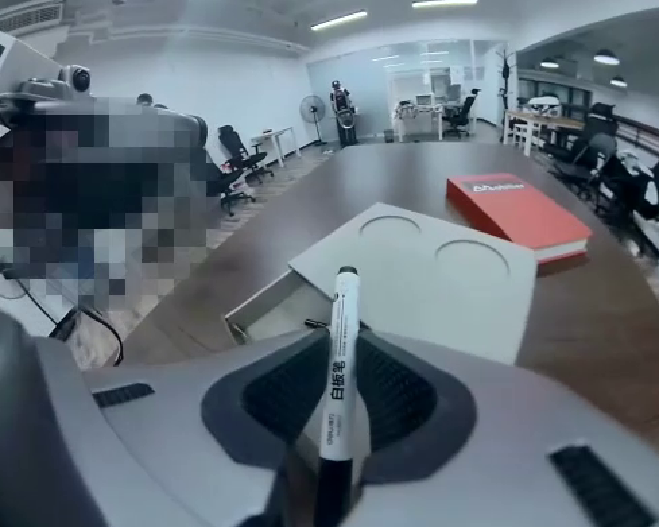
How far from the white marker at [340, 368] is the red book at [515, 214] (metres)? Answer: 0.33 metres
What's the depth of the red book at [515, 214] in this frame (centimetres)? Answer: 24 centimetres
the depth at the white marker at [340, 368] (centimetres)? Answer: 11 centimetres
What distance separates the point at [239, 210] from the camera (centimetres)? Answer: 266 centimetres
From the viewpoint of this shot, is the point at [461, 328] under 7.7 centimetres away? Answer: No
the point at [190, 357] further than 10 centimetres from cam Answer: Yes
